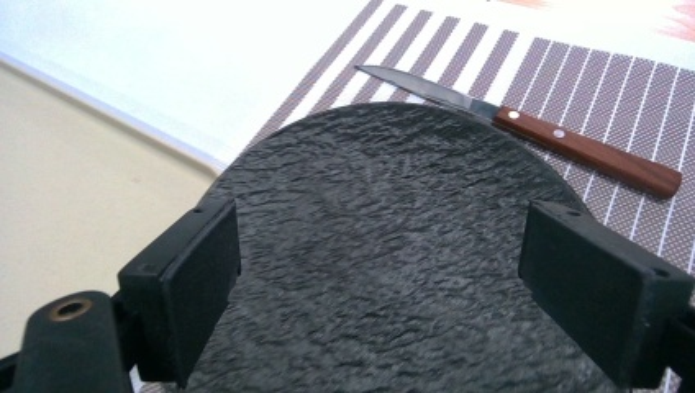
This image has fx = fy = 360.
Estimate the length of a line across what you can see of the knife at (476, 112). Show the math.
True span ≈ 20.4 cm
Opposite edges: (356, 67), (678, 188)
Apparent span = √((678 - 356)² + (188 - 67)²) = 344 px
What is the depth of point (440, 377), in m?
0.150
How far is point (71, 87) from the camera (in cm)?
29.2
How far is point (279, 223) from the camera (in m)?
0.193
